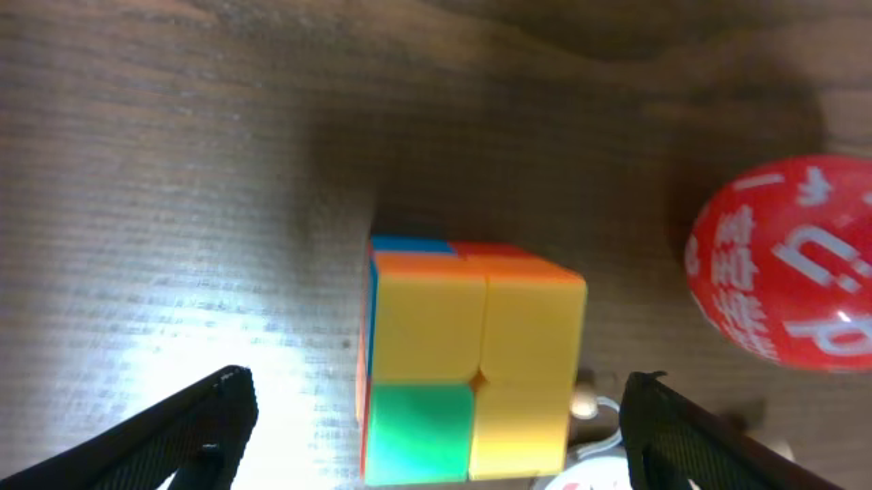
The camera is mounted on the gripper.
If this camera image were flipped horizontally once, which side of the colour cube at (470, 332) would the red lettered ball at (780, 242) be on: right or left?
Left.

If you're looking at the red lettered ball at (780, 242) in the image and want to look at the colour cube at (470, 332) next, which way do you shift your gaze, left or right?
Left.

